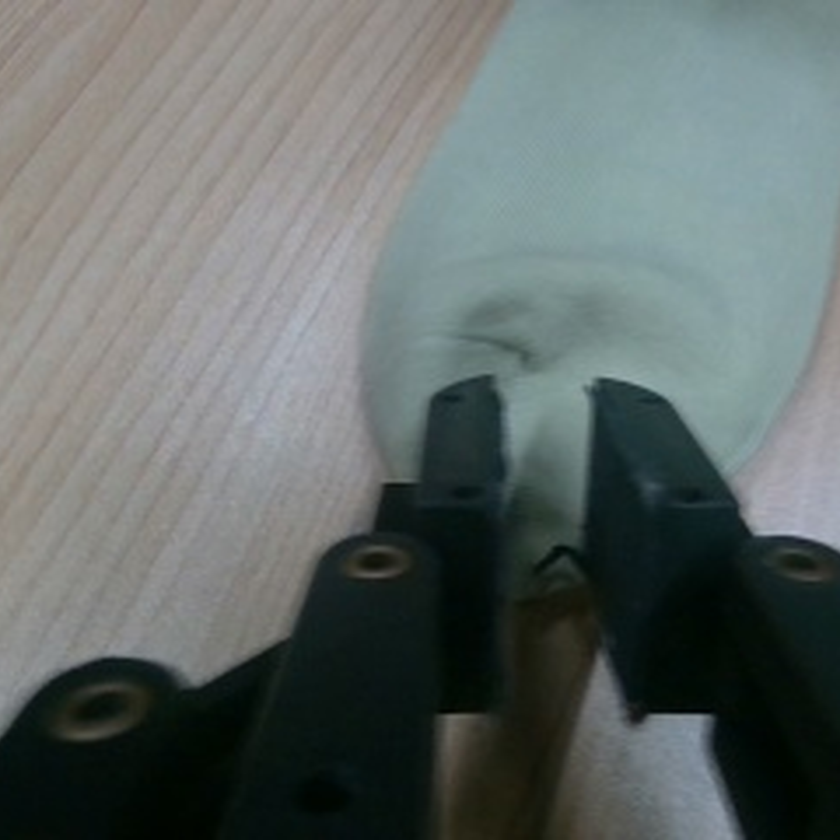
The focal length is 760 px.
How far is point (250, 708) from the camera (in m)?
0.066
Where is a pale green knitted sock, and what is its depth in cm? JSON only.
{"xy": [614, 239], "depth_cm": 13.1}
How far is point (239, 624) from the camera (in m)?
0.105
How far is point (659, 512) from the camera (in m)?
0.071
